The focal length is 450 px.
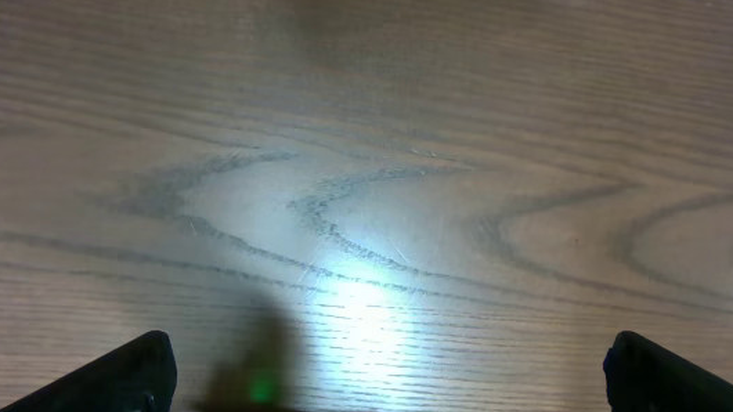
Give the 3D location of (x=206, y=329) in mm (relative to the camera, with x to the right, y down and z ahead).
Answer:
(-102, 79, 293)

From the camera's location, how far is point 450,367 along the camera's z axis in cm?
31.2

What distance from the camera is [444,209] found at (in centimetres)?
27.9

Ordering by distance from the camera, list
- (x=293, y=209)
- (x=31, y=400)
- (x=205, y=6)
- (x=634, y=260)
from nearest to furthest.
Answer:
1. (x=31, y=400)
2. (x=205, y=6)
3. (x=293, y=209)
4. (x=634, y=260)

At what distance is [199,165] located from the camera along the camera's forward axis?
26.2 cm

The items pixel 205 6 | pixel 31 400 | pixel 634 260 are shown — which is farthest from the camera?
pixel 634 260

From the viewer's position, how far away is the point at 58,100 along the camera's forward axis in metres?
0.248

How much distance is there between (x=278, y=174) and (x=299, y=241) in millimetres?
43

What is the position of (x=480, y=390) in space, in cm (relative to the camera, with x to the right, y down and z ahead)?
(8.2, 13.3, 32.0)

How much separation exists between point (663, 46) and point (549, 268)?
0.153 m

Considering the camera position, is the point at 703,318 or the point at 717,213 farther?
the point at 703,318

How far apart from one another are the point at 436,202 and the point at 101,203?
0.197m

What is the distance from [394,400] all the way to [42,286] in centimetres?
23.7

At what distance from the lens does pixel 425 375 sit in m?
0.313

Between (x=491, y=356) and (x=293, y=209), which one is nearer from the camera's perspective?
(x=293, y=209)

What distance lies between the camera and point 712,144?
0.277 metres

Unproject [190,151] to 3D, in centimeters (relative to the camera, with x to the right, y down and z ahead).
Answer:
(-10.0, -3.1, 26.0)

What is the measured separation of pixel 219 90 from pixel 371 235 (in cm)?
12.2

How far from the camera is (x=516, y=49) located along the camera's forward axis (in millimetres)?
254

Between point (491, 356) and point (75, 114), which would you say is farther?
point (491, 356)

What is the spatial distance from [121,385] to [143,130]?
204 mm

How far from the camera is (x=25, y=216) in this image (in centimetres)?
26.5

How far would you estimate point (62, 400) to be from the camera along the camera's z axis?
0.234ft
